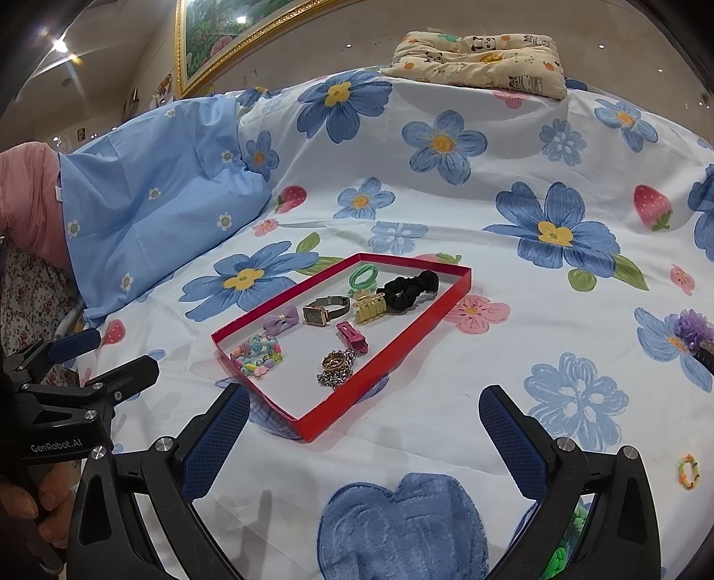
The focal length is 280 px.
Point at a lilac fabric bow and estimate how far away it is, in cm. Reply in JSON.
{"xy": [276, 323], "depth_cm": 34.1}
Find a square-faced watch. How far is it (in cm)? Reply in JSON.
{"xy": [316, 315], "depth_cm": 34.3}
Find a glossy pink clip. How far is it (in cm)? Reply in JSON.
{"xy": [355, 339], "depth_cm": 27.6}
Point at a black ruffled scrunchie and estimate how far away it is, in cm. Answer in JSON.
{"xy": [400, 292], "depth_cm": 35.8}
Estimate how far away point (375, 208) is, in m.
0.59
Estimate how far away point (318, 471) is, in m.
0.15
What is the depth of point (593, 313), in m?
0.25
